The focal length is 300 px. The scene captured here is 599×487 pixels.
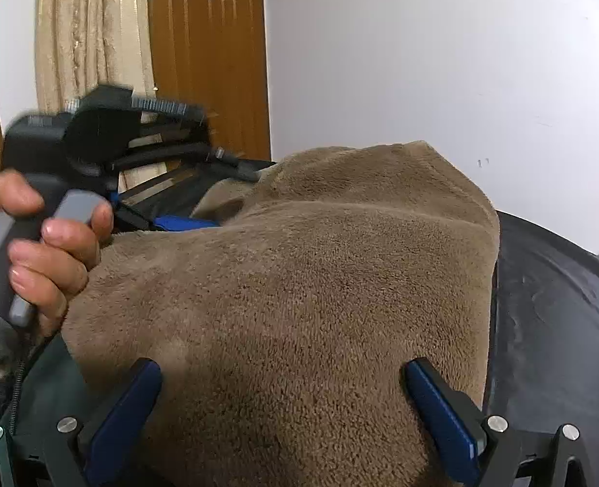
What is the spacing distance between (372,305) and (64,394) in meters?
0.211

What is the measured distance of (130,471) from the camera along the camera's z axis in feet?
0.354

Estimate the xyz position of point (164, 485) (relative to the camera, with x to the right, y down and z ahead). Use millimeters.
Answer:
(-69, 124, 105)

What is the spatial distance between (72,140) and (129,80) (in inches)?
35.37

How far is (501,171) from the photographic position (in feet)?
4.150

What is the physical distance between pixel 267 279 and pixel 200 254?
0.141 feet

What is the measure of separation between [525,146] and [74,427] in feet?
5.621

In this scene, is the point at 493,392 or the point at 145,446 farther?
the point at 493,392

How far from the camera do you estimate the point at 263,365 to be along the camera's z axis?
107 mm

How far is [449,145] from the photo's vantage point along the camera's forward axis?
53.78 inches

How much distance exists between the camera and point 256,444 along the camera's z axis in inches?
3.51

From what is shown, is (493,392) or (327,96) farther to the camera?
(327,96)

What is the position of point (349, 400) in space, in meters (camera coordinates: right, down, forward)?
(0.019, 0.056, 0.097)

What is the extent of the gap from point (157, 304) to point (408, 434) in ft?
0.406

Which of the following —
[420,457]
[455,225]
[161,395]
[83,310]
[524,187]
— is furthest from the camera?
[524,187]

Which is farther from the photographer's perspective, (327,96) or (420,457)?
(327,96)

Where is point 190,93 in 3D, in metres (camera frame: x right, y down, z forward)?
(-0.494, -0.714, 1.217)

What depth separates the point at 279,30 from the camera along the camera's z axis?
1.473 m

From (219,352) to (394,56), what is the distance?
1645mm

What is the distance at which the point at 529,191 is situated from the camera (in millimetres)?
1212

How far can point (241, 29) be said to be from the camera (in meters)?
1.328

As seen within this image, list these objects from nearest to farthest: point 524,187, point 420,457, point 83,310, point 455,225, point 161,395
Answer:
1. point 420,457
2. point 161,395
3. point 83,310
4. point 455,225
5. point 524,187

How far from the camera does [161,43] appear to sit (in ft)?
3.162
